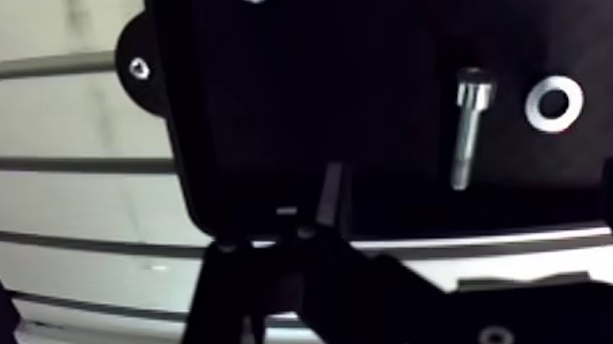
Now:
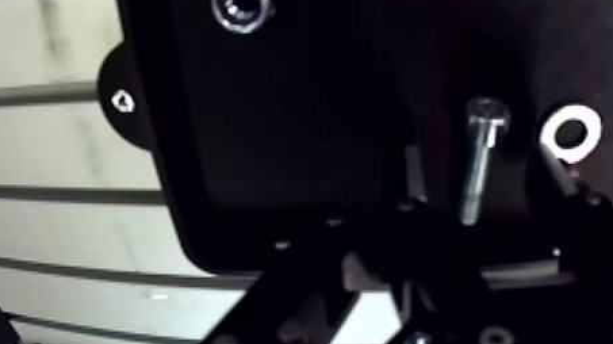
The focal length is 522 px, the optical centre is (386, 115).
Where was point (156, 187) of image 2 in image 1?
[168, 155]
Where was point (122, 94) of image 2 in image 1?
[138, 61]
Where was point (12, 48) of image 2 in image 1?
[34, 20]
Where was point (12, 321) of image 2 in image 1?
[14, 299]
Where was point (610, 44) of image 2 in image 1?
[589, 19]
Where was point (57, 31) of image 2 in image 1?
[79, 4]
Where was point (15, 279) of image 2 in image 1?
[18, 254]
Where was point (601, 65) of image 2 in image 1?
[580, 39]
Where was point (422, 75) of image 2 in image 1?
[417, 45]
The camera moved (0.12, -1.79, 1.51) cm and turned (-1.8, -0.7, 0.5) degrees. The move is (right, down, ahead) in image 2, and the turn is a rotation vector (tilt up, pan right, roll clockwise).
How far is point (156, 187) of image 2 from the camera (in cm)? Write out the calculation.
Same point in image 1: (168, 155)
Lens distortion: too large to triangulate
Estimated depth ≈ 19.7 cm
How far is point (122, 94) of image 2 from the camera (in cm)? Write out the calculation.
Same point in image 1: (138, 61)
Lens distortion: too large to triangulate
Estimated depth ≈ 16.7 cm
